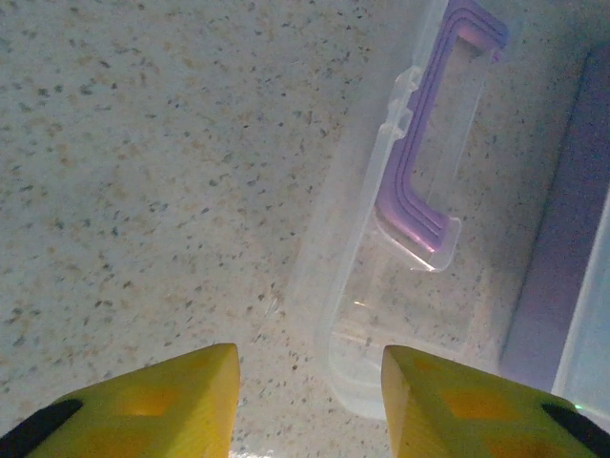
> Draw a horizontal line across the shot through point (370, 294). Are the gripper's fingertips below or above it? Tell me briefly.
The gripper's fingertips appear below point (370, 294) in the shot.
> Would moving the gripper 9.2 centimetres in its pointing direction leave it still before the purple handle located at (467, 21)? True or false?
true
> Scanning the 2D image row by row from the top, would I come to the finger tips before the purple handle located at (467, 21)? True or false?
False.
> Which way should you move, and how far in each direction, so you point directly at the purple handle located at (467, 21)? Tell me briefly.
That's 8.3 centimetres to the right and 8.2 centimetres up.
